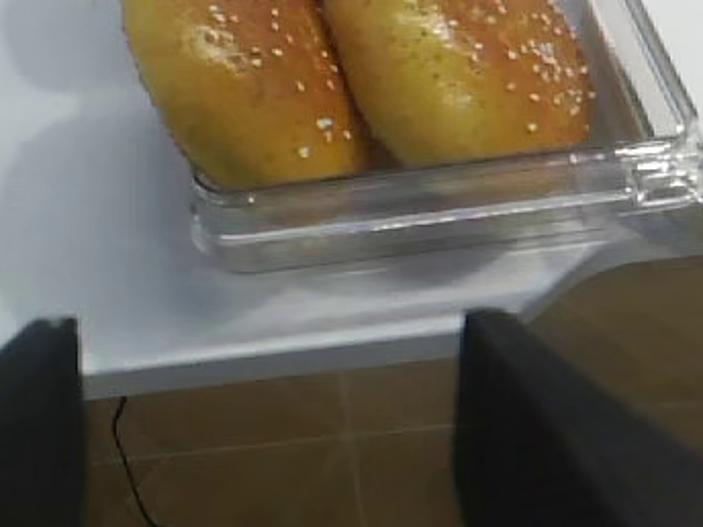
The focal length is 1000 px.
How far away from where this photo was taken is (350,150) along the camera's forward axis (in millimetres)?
269

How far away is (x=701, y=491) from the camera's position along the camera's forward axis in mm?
83

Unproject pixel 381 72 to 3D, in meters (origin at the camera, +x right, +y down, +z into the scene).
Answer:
(0.008, -0.051, 0.268)

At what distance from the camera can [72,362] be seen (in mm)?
116

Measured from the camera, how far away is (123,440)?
3.917 feet

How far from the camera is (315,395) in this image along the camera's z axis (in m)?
1.239

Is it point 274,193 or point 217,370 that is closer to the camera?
point 274,193

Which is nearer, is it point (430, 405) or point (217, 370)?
point (217, 370)

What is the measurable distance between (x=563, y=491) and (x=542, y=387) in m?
0.013

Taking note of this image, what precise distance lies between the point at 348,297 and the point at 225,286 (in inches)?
1.44

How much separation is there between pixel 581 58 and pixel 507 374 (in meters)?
0.222

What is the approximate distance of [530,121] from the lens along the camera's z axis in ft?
0.903

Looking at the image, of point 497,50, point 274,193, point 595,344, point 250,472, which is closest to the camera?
point 274,193

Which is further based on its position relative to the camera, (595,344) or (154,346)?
(595,344)

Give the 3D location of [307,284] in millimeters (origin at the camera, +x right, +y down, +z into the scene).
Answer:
(-13, 6, 299)

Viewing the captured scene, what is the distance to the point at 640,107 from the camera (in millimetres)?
291

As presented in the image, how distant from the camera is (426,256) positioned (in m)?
0.305

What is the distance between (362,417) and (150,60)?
3.327 feet

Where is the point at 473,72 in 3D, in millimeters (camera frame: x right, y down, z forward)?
(32, -51, 268)

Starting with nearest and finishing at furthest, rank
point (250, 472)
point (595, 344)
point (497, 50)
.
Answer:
point (497, 50)
point (250, 472)
point (595, 344)

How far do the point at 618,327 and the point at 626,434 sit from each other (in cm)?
126.0

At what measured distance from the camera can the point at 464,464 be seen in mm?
121

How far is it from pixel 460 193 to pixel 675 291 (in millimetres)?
1147
